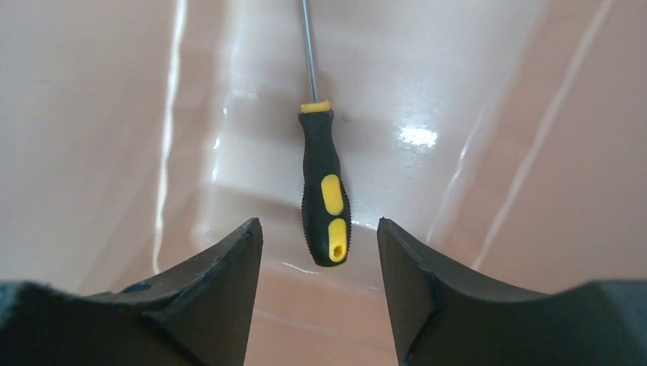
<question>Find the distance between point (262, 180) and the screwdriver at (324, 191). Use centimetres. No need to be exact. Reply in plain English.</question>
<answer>The real-world distance between point (262, 180) and the screwdriver at (324, 191) is approximately 5 centimetres.</answer>
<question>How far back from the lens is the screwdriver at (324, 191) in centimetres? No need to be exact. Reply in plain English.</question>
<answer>From where the picture was taken, the screwdriver at (324, 191) is about 20 centimetres away.</answer>
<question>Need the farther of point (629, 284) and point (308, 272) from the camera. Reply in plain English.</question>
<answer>Measured from the camera, the farther of point (629, 284) and point (308, 272) is point (308, 272).</answer>
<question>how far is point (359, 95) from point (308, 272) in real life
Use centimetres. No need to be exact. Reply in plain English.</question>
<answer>As the crow flies, point (308, 272) to point (359, 95) is 13 centimetres.</answer>
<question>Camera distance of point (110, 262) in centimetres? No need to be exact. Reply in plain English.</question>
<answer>Along the camera's viewing axis, point (110, 262) is 16 centimetres out.</answer>
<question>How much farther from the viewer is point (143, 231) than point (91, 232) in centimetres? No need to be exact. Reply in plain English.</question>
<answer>The additional distance from the camera to point (143, 231), beyond point (91, 232), is 4 centimetres.</answer>
